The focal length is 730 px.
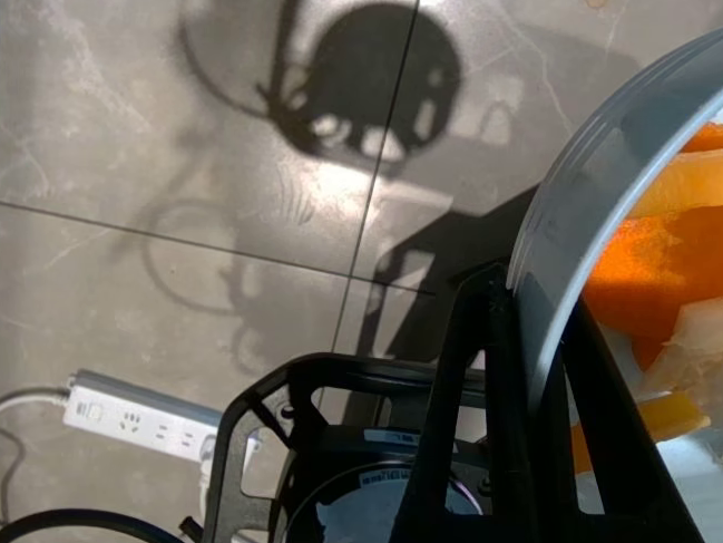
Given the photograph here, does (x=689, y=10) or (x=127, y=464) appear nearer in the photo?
(x=689, y=10)

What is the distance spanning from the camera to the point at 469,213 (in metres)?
0.807

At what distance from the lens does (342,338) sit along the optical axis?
855 millimetres

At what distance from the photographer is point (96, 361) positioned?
33.89 inches

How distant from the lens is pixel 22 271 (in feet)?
2.689

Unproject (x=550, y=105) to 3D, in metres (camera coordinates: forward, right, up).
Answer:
(0.766, 0.202, 0.176)

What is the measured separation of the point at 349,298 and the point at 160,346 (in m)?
0.221

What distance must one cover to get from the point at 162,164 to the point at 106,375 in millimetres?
259

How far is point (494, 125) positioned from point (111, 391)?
51.8 cm

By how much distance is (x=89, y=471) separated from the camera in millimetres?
914

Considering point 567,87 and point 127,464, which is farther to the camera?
point 127,464

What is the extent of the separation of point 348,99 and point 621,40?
289 millimetres

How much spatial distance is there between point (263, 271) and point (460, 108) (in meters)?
0.278

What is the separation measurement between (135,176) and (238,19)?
191 mm

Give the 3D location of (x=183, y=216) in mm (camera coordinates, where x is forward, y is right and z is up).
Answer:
(802, -184, 56)

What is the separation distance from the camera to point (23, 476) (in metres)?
0.914

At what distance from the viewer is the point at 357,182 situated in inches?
31.15

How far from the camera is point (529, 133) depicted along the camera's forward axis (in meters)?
0.776

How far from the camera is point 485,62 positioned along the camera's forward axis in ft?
2.460

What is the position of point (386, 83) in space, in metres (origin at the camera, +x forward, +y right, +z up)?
(0.755, 0.028, 0.190)

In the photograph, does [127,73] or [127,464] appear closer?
[127,73]
